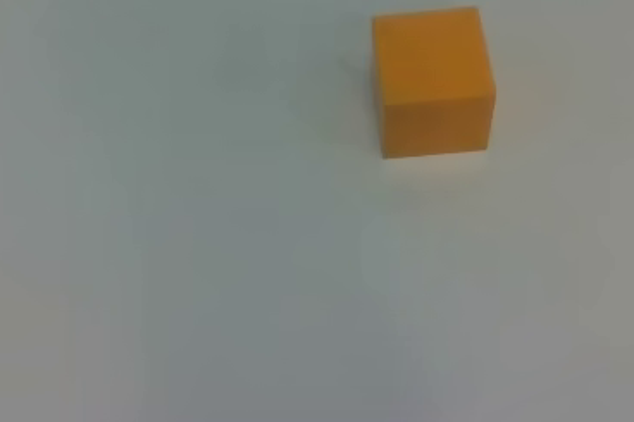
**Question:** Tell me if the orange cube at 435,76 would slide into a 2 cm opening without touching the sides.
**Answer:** no

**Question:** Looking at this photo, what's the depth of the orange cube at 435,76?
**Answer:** 36.3 cm

